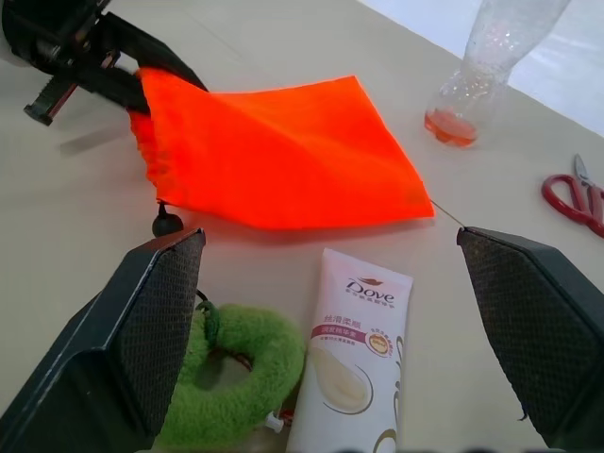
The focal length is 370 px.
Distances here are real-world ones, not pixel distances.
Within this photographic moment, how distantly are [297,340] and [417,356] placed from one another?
7.3 cm

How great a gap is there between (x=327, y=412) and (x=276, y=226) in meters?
0.114

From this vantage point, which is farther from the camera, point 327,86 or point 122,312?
point 327,86

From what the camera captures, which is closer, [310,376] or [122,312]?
[122,312]

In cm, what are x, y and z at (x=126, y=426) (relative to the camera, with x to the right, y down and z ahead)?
(-2.9, 3.4, 6.3)

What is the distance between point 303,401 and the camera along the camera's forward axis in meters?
0.172

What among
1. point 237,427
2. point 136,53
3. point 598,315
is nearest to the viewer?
point 598,315

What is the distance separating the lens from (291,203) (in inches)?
9.86

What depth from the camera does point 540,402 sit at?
6.8 cm

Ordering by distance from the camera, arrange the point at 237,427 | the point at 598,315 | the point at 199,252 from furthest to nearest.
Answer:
the point at 237,427 > the point at 199,252 > the point at 598,315

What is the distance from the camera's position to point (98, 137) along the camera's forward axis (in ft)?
0.895

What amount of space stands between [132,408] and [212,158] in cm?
19.0

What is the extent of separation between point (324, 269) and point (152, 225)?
109 mm

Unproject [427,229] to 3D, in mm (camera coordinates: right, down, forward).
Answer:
(105, 3, 298)

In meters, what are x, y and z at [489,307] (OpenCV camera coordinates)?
(0.045, 0.019, 0.086)

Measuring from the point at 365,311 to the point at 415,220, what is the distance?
119mm

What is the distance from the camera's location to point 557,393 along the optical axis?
2.53 inches

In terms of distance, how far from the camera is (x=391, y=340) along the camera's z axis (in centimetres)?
20.6

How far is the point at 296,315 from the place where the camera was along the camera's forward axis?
210 millimetres

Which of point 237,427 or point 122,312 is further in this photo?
point 237,427

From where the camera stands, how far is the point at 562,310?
6.3 centimetres

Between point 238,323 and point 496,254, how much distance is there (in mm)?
127

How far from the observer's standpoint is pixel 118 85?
23.4 centimetres
